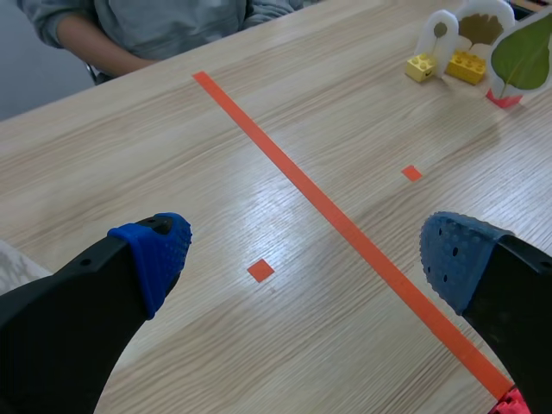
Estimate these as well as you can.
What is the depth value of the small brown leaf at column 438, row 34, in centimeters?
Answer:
Estimated at 45.9 centimeters.
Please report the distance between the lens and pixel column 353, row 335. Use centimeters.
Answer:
Estimated at 30.1 centimeters.
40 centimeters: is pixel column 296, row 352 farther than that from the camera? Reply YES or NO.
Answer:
NO
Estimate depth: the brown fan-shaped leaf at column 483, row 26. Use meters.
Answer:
Maybe 0.440 meters.
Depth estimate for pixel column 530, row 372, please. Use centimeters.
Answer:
Estimated at 8.1 centimeters.
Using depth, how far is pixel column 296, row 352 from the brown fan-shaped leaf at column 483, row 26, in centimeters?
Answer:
Roughly 46.9 centimeters in a straight line.
